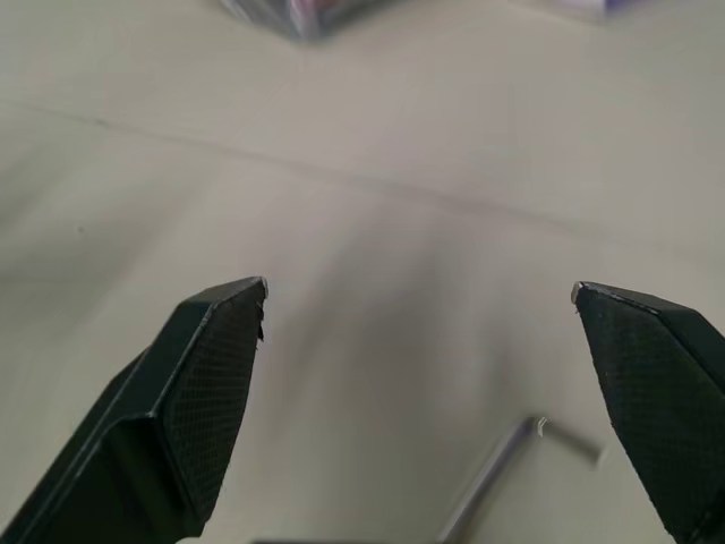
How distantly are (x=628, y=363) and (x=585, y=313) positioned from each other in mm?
17

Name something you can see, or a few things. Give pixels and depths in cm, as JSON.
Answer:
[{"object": "loose hex key", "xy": [499, 470], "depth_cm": 14.5}]

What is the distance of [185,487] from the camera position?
6.3cm

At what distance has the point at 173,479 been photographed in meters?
0.06

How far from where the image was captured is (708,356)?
0.07 metres

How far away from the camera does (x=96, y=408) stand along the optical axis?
61mm

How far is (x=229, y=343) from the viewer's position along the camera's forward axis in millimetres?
79

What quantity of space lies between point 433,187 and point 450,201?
1.3cm

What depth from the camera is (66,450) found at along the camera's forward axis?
0.06m

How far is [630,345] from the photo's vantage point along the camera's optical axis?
0.263ft

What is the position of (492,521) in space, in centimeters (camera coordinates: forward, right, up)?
(13.5, 4.1, -7.6)

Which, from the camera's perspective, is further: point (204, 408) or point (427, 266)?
point (427, 266)

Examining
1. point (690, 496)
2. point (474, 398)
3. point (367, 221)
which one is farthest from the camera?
point (367, 221)

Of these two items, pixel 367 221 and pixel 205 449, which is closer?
pixel 205 449

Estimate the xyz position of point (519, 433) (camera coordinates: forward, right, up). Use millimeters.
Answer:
(150, 54, -55)

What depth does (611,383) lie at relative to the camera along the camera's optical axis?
8.6 centimetres

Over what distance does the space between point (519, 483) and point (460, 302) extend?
2.81 inches

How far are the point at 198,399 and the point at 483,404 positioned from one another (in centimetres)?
11.8
